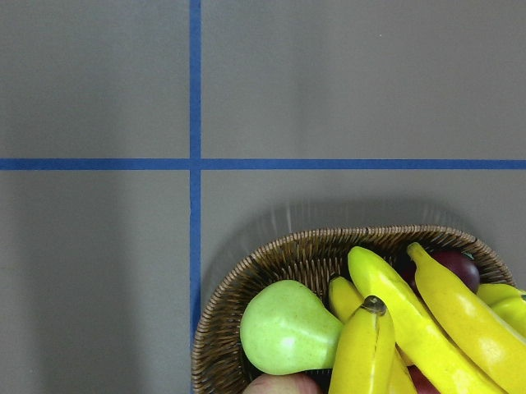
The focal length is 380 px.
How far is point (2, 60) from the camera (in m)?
0.312
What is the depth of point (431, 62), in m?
0.371
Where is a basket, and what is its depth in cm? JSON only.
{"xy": [306, 256], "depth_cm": 35.1}
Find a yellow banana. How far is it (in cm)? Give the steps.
Location: (490, 342)
Endpoints: (450, 336), (483, 301)
Size in pixels = √((483 - 450)² + (336 - 301)²) = 48 px
Physical size ≈ 3.5 cm
Depth = focal length × physical size / size in pixels = 380 × 3.5 / 48 = 27.7 cm
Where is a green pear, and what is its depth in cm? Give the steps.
Location: (289, 334)
Endpoints: (240, 333), (337, 319)
Size in pixels = √((337 - 240)² + (333 - 319)²) = 98 px
Physical size ≈ 7.9 cm
Depth = focal length × physical size / size in pixels = 380 × 7.9 / 98 = 30.6 cm
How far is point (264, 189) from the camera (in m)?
0.355
